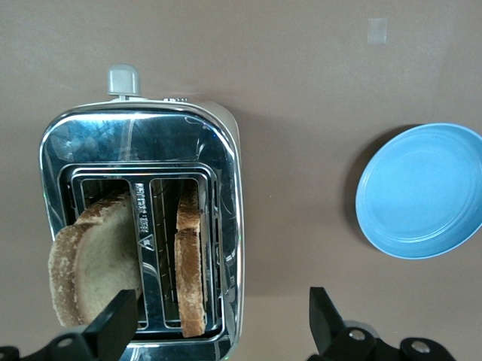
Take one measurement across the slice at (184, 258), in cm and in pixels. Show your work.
Actual span: about 1.8 cm
Endpoints: (174, 259), (200, 258)
Span in pixels = sqrt((200 - 174)^2 + (259 - 258)^2) = 26 px
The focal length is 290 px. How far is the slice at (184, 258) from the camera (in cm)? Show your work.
Distance = focal length * actual span / span in pixels = 290 * 1.8 / 26 = 20.1 cm
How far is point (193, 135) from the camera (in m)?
0.211
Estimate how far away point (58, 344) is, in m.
0.101
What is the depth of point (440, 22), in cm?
36.0
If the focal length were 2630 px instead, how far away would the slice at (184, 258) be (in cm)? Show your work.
Distance = focal length * actual span / span in pixels = 2630 * 1.8 / 26 = 182.1 cm
